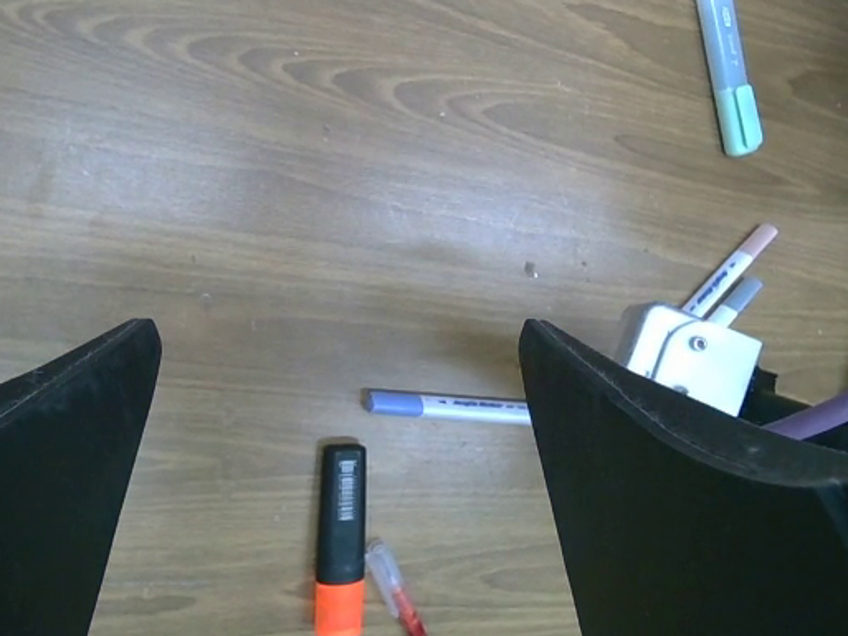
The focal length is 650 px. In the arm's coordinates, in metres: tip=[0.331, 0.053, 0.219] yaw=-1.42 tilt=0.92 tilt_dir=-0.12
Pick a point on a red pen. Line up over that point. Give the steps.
Red pen: at (384, 570)
Spot straight below the gripper: (226, 289)
Error right in the picture ~ 0.087 m
Error up in the picture ~ -0.162 m
Picture right, in the arm's axes = (cos(yaw), sin(yaw)) = (cos(-1.42), sin(-1.42)) = (0.150, -0.989)
Picture up, in the arm's axes = (-sin(yaw), cos(yaw)) = (0.989, 0.150)
Move = error right * picture right + error up * picture up = 0.087 * (0.150, -0.989) + (-0.162) * (0.989, 0.150) = (-0.147, -0.110) m
New position = tip + move = (0.331, 0.053) + (-0.147, -0.110) = (0.184, -0.057) m
Length of the move = sqrt((-0.147)**2 + (-0.110)**2) = 0.184 m
Lined up before moving (within 0.02 m)? 0.184 >= 0.02, so no
